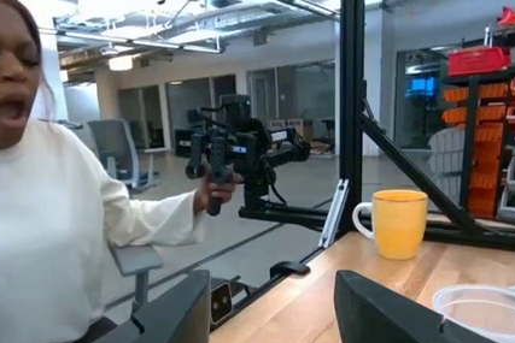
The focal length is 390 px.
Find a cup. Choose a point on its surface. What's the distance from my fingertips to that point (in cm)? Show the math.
Where the fingertips would meet: at (271, 285), depth ≈ 10.9 cm
Cup: at (398, 206), depth ≈ 60.7 cm
Ahead = object depth − fingertip depth = 60.7 − 10.9 = 49.8 cm
Right of the fingertips ≈ 24.7 cm
Down from the fingertips ≈ -3.8 cm
Straight-line distance = √(ahead² + right² + down²) = √(49.8² + 24.7² + (-3.8)²) = 55.7 cm
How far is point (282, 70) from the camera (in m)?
5.172
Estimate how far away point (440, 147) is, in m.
2.566
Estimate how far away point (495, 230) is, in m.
0.659
